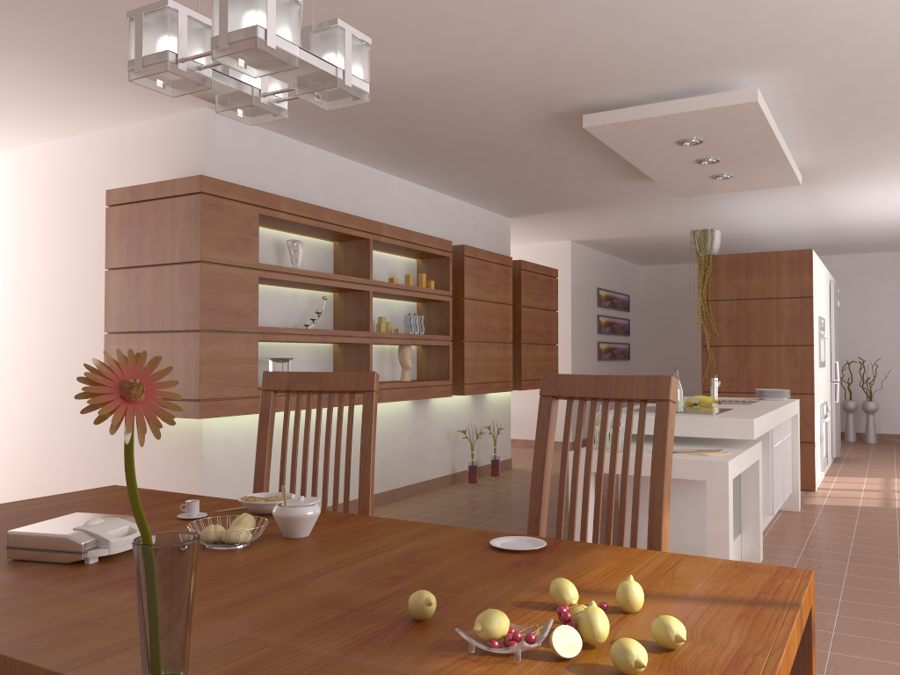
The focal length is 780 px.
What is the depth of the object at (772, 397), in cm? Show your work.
Endpoints: (759, 398), (790, 397)
Real span ≈ 22.5 cm
Apparent span = sqrt((790 - 759)^2 + (398 - 397)^2) = 31 px
Distance from the camera = focal length * real span / apparent span = 780 * 22.5 / 31 = 566.1 cm
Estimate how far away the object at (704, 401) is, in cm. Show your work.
Endpoints: (685, 401), (719, 401)
Real span ≈ 20.5 cm
Apparent span = 719 - 685 = 34 px
Distance from the camera = focal length * real span / apparent span = 780 * 20.5 / 34 = 470.3 cm
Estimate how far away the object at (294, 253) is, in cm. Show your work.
Endpoints: (290, 239), (299, 267)
Real span ≈ 17.9 cm
Apparent span = sqrt((299 - 290)^2 + (267 - 239)^2) = 29 px
Distance from the camera = focal length * real span / apparent span = 780 * 17.9 / 29 = 481.4 cm
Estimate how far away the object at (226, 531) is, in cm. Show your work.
Endpoints: (187, 525), (266, 525)
Real span ≈ 15.3 cm
Apparent span = 266 - 187 = 79 px
Distance from the camera = focal length * real span / apparent span = 780 * 15.3 / 79 = 151.1 cm
